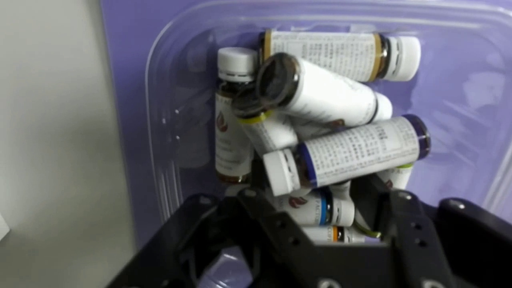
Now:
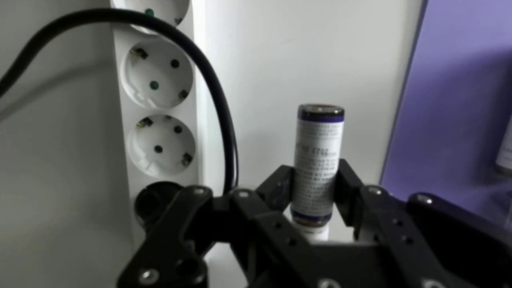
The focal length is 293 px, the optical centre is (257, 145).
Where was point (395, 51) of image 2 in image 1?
[90, 46]
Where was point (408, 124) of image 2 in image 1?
[131, 120]
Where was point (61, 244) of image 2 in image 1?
out of view
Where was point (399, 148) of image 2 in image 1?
[131, 143]
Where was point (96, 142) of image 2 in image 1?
out of view
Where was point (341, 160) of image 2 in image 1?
moved
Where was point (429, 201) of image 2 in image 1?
on the gripper
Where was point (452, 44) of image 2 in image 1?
[144, 39]
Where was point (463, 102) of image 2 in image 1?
[175, 99]
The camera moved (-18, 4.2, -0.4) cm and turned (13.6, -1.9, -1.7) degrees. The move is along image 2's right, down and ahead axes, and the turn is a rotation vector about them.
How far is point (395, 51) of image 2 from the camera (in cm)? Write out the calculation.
Match in image 1: (90, 46)
Lens distortion: small
Corrected for the turn = (90, 46) rotated by (-13.6, 1.9, 1.7) degrees = (112, 116)
Shift in x = 112 − 395 = -283 px
Pixels from centre = 112 − 257 = -145 px
Depth = (focal length × move right − pixels from centre × move ahead) / shift = (293 × (-18) − (-145) × (-0.4)) / (-283) = (-5274 − 58) / (-283) = -5332 / (-283) = 18.8 cm
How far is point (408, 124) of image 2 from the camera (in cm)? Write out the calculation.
Match in image 1: (131, 120)
Lens distortion: small
Corrected for the turn = (131, 120) rotated by (-13.6, 1.9, 1.7) degrees = (141, 186)
Shift in x = 141 − 408 = -267 px
Pixels from centre = 141 − 257 = -116 px
Depth = (focal length × move right − pixels from centre × move ahead) / shift = (293 × (-18) − (-116) × (-0.4)) / (-267) = (-5274 − 46.4) / (-267) = -5320.4 / (-267) = 19.9 cm
